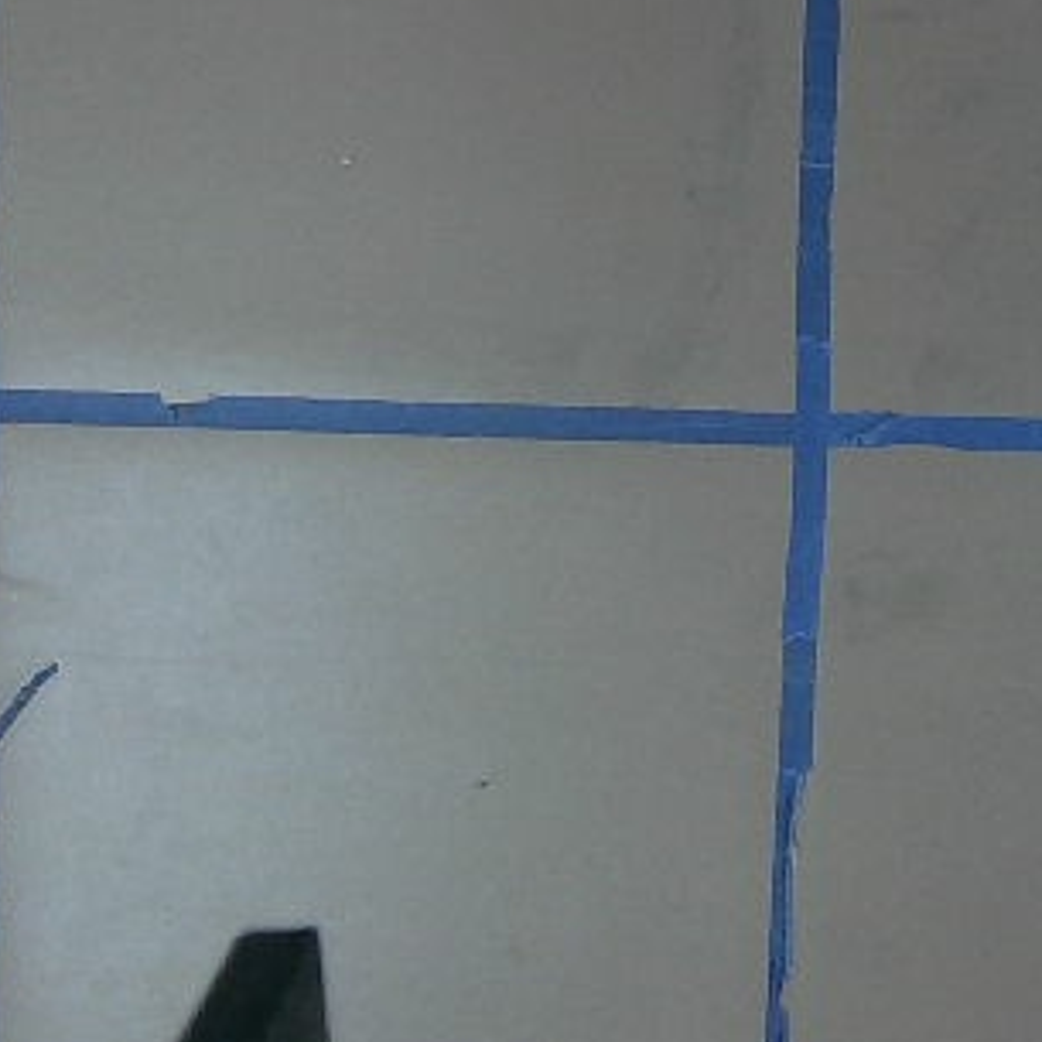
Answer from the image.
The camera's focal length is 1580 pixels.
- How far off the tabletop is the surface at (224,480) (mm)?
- 0 millimeters
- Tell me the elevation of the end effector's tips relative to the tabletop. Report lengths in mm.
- 307 millimeters
